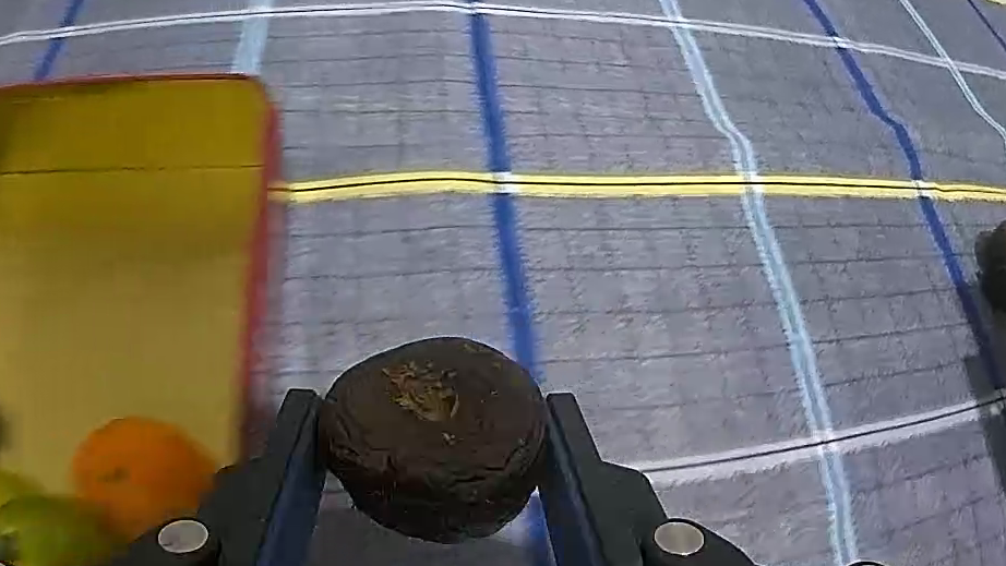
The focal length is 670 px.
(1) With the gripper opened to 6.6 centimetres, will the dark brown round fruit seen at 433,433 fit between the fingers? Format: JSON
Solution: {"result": true}
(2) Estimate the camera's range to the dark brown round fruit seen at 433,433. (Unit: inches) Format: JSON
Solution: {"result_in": 3.9}
